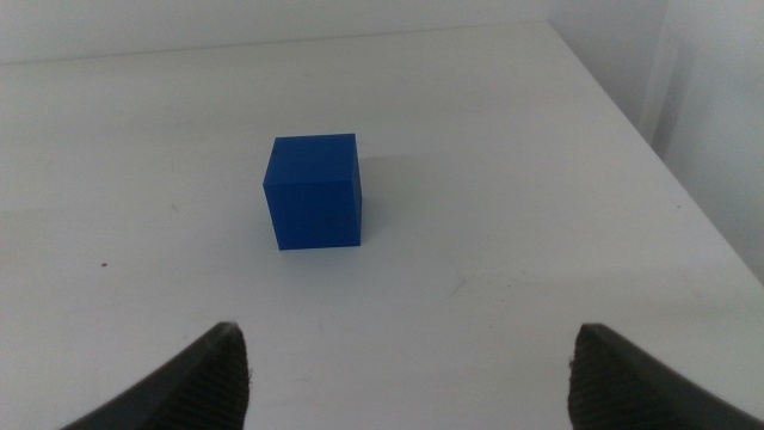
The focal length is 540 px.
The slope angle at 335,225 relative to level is 86°.
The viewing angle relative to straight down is 51°.
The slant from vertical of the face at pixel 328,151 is 90°.
